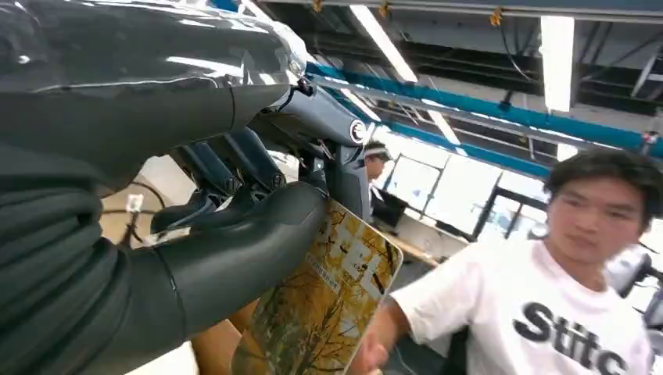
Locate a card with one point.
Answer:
[327,301]

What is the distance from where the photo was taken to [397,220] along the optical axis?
2469mm
